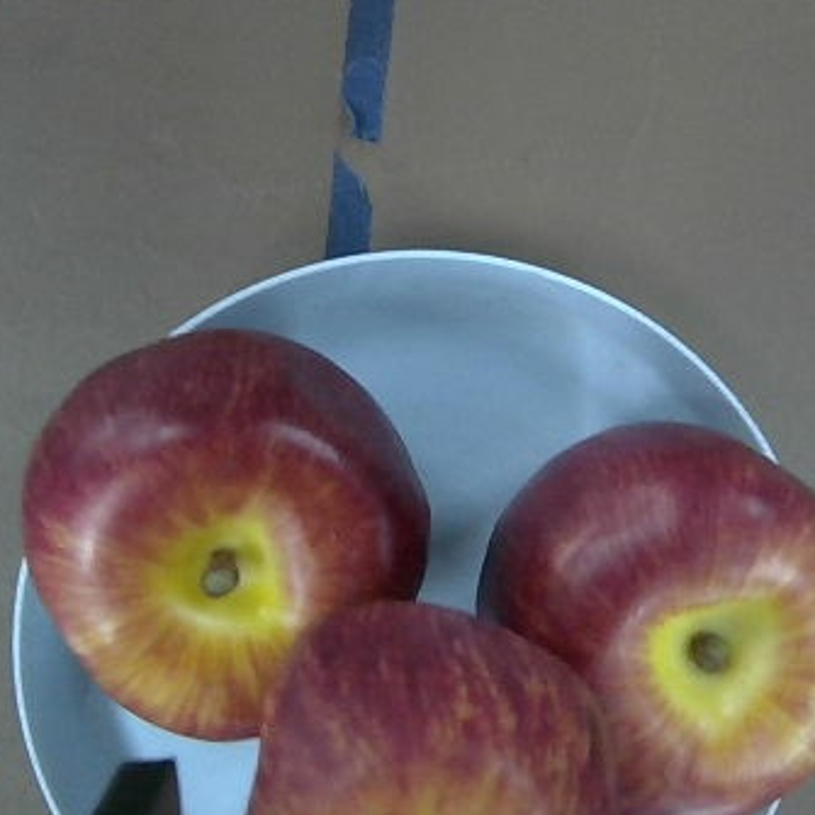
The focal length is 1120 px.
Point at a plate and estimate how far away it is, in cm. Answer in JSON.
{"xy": [492, 358], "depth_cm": 26.0}
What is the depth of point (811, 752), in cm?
20.8
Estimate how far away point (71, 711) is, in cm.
26.2
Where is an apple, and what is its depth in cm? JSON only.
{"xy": [222, 492], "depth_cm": 19.5}
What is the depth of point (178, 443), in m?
0.196
